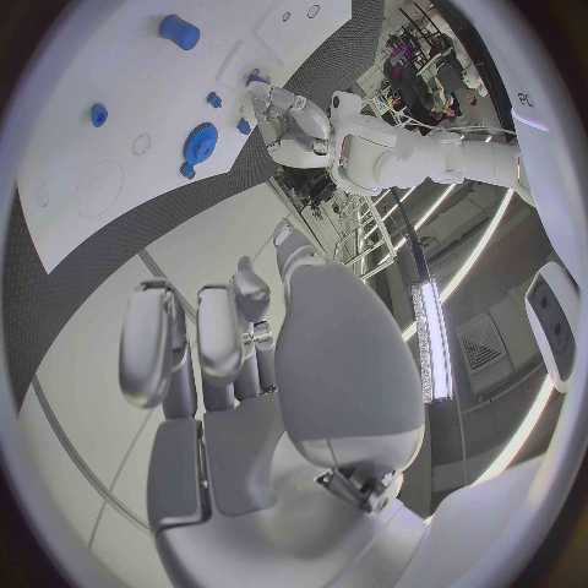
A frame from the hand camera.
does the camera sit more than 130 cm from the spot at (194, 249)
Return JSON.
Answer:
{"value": false}
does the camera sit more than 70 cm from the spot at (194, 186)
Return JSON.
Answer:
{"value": false}
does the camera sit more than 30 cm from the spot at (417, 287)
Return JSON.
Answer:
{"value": true}
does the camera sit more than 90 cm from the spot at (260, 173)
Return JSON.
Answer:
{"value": false}
